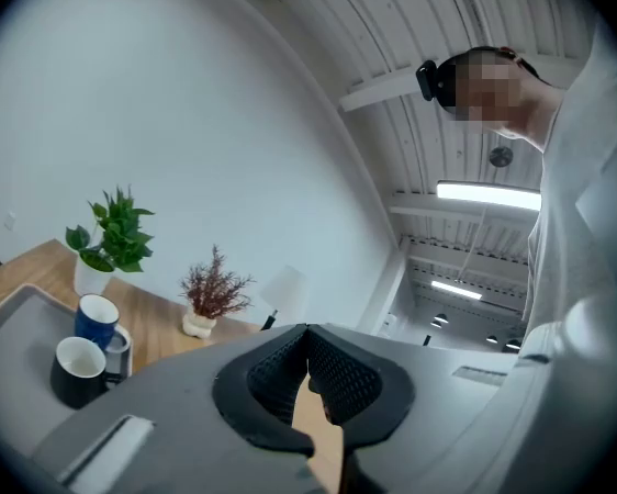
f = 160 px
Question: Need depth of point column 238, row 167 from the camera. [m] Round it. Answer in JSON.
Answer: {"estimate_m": 0.97}

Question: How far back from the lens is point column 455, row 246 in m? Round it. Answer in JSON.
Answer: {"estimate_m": 2.48}

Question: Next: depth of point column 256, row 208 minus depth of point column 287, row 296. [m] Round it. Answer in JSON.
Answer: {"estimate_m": 0.50}

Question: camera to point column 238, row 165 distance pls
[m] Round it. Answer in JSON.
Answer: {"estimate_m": 0.97}

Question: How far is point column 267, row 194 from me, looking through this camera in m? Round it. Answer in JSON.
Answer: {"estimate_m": 1.15}

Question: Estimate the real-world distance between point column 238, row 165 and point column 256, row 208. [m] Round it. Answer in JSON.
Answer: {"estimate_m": 0.32}

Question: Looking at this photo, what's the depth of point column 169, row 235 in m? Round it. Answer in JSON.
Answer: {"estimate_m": 0.78}

